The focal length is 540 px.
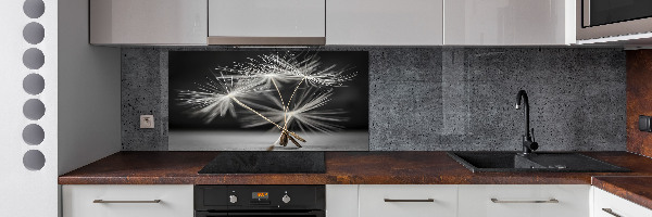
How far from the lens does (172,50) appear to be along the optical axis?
2717 millimetres

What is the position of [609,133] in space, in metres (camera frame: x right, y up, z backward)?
(1.44, -0.13, -2.74)

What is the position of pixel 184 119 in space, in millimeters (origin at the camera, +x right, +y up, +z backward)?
(-721, -58, -2744)

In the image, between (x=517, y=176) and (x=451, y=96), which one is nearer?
(x=517, y=176)

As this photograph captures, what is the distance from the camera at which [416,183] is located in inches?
81.1

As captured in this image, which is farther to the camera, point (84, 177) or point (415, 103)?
point (415, 103)

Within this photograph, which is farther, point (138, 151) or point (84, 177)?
point (138, 151)

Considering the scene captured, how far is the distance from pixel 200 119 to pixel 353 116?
0.78m

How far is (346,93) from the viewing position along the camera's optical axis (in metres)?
2.74

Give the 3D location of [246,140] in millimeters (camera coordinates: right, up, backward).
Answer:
(-408, -164, -2758)

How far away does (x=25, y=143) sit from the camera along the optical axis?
6.93ft

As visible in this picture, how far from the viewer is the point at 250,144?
276 centimetres

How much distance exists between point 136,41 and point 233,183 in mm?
792

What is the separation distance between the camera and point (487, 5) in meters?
2.34

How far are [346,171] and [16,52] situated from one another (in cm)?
136

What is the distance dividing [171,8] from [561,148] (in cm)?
202

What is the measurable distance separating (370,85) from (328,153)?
16.1 inches

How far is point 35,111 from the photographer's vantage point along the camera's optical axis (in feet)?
6.96

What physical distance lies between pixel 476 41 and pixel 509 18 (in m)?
0.17

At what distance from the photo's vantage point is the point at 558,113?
2.74 metres

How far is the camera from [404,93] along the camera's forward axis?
274 cm
